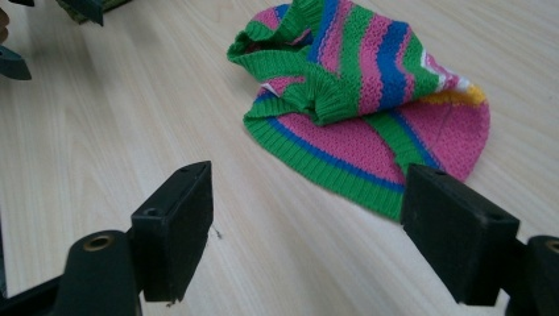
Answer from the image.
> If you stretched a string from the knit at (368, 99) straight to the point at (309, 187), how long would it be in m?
0.070
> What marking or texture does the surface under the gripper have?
It has a pale, light-wood grain pattern.
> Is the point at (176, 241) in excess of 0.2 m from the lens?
no
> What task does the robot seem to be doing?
Reaching to grasp or handle a fabric item
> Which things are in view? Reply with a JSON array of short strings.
["striped knitted garment", "black gripper fingers", "light wooden surface", "dark objects at the top left edge"]
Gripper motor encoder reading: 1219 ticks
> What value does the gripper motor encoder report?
1219 ticks
